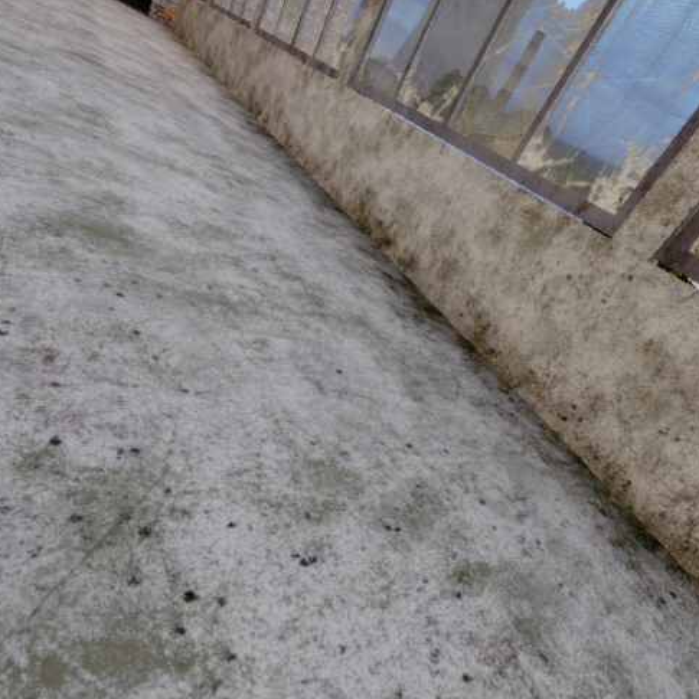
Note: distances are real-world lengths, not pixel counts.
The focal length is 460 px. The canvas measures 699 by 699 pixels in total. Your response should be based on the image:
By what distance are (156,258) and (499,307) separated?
67.9 inches

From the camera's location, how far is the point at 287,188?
366cm

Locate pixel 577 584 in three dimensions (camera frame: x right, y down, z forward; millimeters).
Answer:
(666, 691, 1354)

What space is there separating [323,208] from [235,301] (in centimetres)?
208

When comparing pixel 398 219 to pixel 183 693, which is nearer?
pixel 183 693

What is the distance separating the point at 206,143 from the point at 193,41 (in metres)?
7.35

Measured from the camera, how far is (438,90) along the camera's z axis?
34.3 meters

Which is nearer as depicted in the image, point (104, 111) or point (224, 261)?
point (224, 261)

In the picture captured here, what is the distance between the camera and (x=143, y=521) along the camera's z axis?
90cm

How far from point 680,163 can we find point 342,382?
1616 millimetres

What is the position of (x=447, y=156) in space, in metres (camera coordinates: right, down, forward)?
(0.62, -1.22, 2.99)

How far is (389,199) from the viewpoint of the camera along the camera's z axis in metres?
3.42

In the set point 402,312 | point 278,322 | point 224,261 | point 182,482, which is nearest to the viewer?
point 182,482

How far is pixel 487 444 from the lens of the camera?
1788mm

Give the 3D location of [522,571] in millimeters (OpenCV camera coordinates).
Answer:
(483, 625, 1291)

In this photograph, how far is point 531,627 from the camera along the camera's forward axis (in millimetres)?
1138

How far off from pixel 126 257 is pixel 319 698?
1528 millimetres

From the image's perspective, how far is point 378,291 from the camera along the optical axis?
265 centimetres

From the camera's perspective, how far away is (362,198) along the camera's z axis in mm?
3712

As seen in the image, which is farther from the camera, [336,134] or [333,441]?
[336,134]

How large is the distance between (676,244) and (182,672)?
7.18ft

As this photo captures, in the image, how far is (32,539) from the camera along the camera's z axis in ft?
2.56

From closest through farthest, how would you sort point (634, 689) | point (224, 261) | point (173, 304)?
point (634, 689) → point (173, 304) → point (224, 261)
